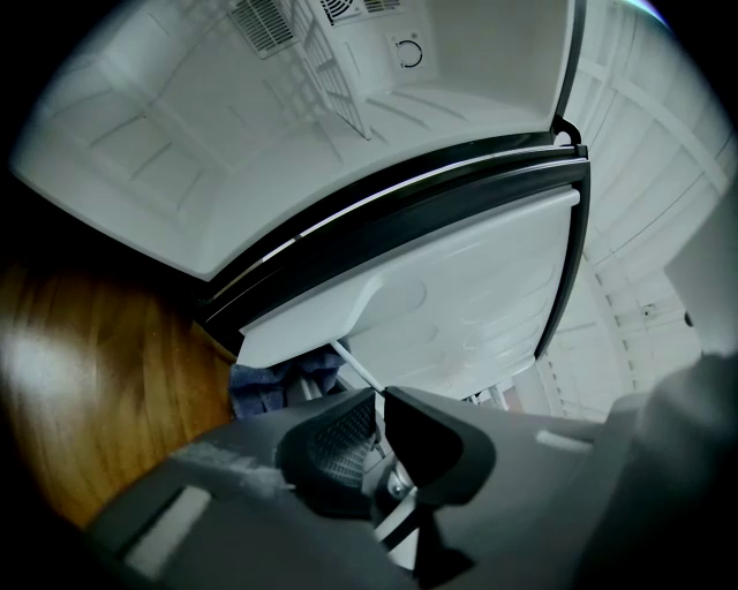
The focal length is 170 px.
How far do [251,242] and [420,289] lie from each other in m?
0.163

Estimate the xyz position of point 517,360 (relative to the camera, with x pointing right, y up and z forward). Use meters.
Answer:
(0.292, -0.124, 0.290)

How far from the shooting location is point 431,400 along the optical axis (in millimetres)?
80

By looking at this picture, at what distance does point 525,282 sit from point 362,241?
19.9 centimetres

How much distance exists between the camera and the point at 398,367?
0.767ft

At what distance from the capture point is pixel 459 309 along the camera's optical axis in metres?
0.182

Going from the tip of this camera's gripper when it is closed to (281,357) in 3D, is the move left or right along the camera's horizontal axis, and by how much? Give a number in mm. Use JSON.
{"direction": "left", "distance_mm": 70}

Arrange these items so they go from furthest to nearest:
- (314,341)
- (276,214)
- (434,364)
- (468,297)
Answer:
1. (434,364)
2. (468,297)
3. (276,214)
4. (314,341)

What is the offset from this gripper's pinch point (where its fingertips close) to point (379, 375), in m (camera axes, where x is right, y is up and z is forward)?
(-0.001, -0.056, 0.131)

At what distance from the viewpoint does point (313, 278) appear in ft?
0.431

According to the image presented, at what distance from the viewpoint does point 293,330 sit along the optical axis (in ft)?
0.396

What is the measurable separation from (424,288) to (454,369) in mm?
186

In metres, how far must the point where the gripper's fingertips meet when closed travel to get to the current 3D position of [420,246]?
0.096

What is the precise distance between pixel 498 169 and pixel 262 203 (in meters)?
0.204

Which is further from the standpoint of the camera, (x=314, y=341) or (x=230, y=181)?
(x=230, y=181)

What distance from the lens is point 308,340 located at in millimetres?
105

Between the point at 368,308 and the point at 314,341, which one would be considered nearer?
the point at 314,341

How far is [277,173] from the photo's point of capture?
0.486 feet

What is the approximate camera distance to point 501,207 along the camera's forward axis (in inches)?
4.36

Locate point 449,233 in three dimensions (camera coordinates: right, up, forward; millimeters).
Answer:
(54, 49, 118)

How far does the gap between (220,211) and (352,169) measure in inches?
7.36

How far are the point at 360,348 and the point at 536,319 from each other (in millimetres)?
280

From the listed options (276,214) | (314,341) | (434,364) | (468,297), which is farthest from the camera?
(434,364)

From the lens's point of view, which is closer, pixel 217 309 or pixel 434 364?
pixel 217 309

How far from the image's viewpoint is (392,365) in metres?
0.230

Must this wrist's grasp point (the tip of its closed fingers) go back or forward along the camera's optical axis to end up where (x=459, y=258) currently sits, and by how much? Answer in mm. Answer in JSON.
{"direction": "forward", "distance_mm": 34}

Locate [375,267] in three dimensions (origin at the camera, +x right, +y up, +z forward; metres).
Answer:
(0.000, 0.024, 0.127)
